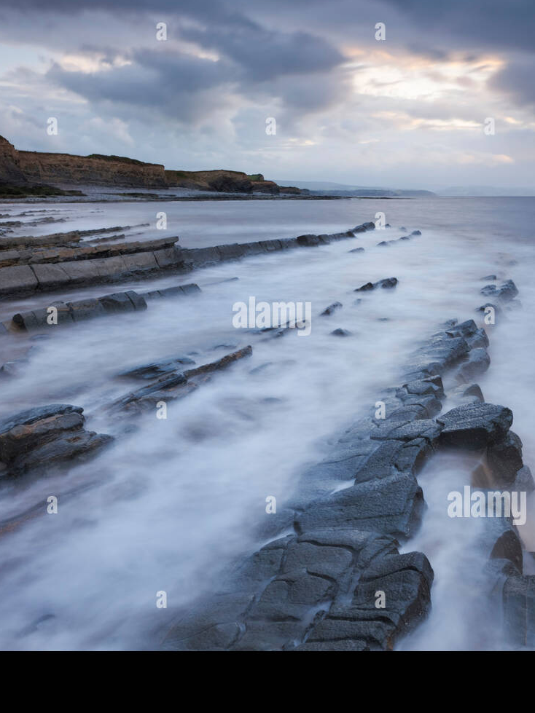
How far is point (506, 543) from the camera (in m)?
3.064
